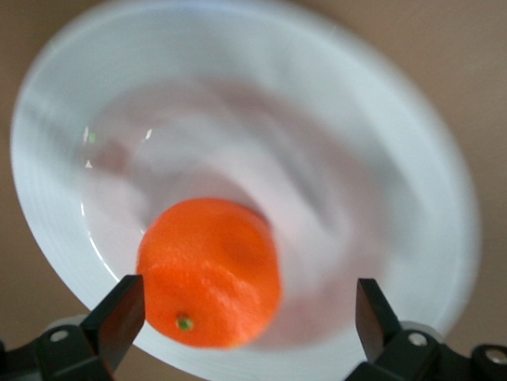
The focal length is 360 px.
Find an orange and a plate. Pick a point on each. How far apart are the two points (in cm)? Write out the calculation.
Orange: at (207, 265), depth ~ 15.3 cm
Plate: at (174, 94), depth ~ 16.5 cm
Offset across the image ~ 7.7 cm
Depth offset = 16.5 - 15.3 = 1.2 cm
Total distance = sqrt(offset across the image**2 + depth offset**2) = sqrt(7.7**2 + 1.2**2) = 7.8 cm
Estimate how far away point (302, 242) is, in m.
0.185
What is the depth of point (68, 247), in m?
0.210
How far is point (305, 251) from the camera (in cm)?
18.7
